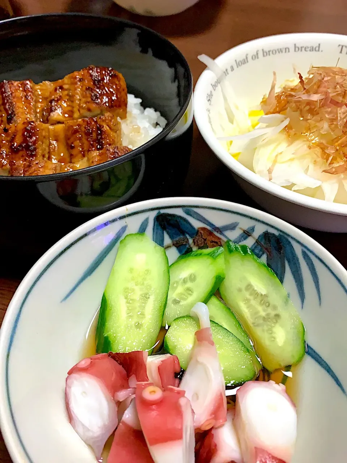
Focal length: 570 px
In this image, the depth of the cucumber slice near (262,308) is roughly 228 millimetres.
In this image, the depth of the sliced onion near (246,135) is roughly 284 millimetres.
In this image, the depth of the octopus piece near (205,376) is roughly 203 millimetres.
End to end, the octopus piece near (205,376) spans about 45 millimetres.
